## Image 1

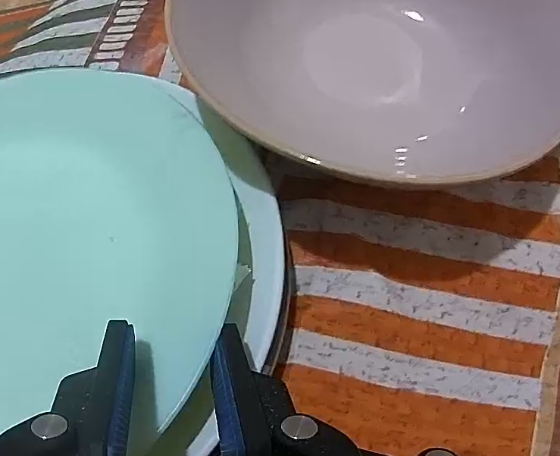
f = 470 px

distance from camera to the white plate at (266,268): 13.8 cm
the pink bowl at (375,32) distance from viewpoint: 20.1 cm
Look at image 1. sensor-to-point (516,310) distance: 15.4 cm
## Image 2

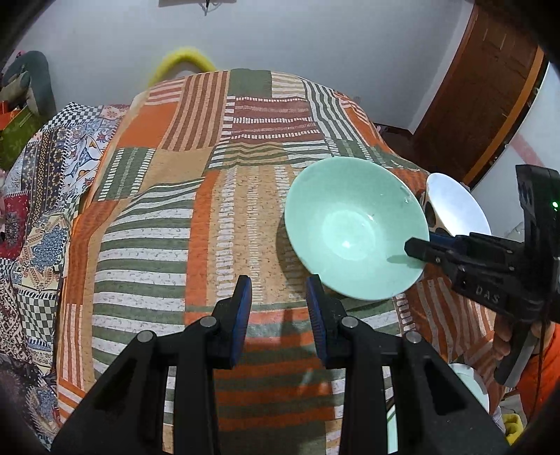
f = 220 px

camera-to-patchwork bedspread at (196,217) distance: 21.7 cm
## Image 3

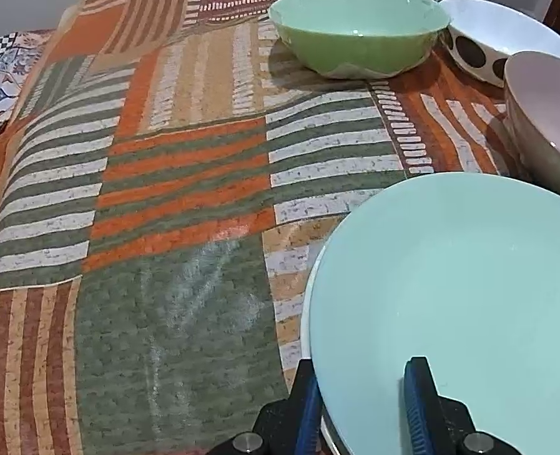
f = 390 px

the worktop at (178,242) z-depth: 20.6 cm
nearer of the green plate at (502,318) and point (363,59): the green plate at (502,318)
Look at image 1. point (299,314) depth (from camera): 15.5 cm
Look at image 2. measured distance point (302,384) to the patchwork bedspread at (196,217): 19.0 cm
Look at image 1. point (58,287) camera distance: 13.7 cm
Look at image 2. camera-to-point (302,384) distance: 14.1 cm
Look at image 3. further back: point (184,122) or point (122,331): point (184,122)
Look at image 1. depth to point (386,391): 14.5 cm
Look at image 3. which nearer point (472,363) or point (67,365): point (472,363)
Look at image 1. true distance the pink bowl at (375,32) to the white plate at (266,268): 12.9 cm
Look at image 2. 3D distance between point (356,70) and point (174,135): 148.8 cm
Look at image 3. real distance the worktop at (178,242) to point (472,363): 15.8 cm
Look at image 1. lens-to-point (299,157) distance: 12.5 cm
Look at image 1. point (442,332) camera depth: 15.3 cm
